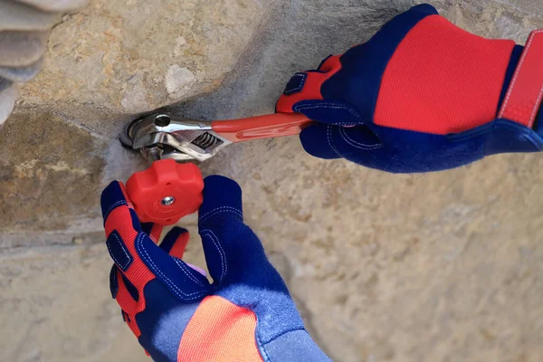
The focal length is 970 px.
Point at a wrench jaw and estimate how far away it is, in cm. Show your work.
Position in the image: (173, 138)
Endpoints: (122, 134), (230, 143)
Size in pixels = sqrt((230 - 122)**2 + (143 - 134)**2) = 108 px
Physical size ~ 8.6 cm
Depth = focal length * physical size / size in pixels = 970 * 8.6 / 108 = 77.2 cm
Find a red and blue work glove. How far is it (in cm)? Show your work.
Position in the image: (190, 296)
Endpoints: (101, 205), (328, 359)
Size in pixels = sqrt((328 - 101)**2 + (359 - 205)**2) = 274 px
Physical size ~ 20.1 cm
Depth = focal length * physical size / size in pixels = 970 * 20.1 / 274 = 71.2 cm
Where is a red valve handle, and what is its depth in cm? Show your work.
Position in the image: (166, 192)
Endpoints: (132, 200), (203, 182)
Size in pixels = sqrt((203 - 132)**2 + (200 - 182)**2) = 73 px
Physical size ~ 5.7 cm
Depth = focal length * physical size / size in pixels = 970 * 5.7 / 73 = 75.7 cm
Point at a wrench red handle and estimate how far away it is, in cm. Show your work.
Position in the image: (261, 127)
Endpoints: (214, 130), (311, 121)
Size in pixels = sqrt((311 - 214)**2 + (130 - 121)**2) = 97 px
Physical size ~ 7.8 cm
Depth = focal length * physical size / size in pixels = 970 * 7.8 / 97 = 78.0 cm
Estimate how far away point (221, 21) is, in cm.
71.7
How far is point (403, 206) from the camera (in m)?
0.920
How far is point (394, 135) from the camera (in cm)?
70.0
